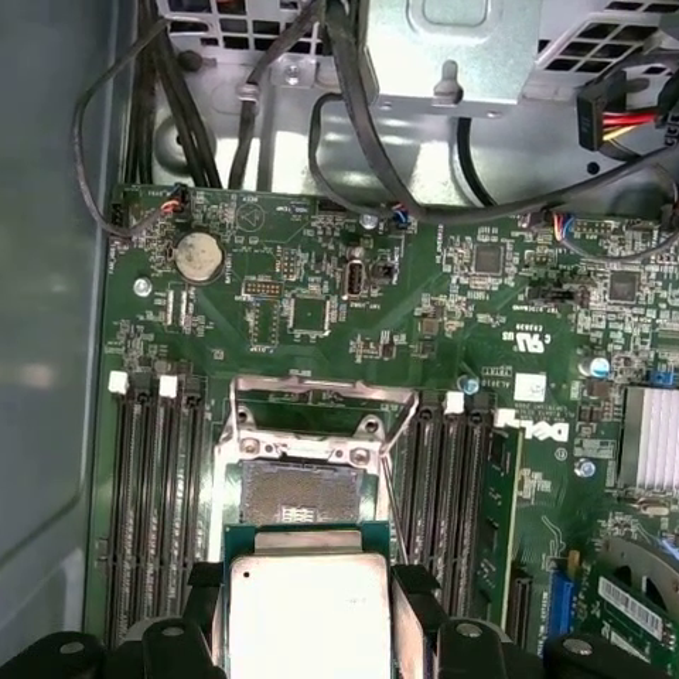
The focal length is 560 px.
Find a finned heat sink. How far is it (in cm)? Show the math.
Position in the image: (669, 437)
Edge pixels: (667, 490), (673, 391)
Apparent size = √((673 - 667)² + (490 - 391)²) = 99 px
Real size ≈ 4.1 cm
Distance = focal length × real size / apparent size = 560 × 4.1 / 99 = 23.2 cm
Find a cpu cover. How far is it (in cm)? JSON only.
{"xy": [302, 388], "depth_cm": 23.9}
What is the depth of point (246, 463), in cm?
23.8
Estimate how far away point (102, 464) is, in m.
0.24
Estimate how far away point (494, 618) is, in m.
0.21
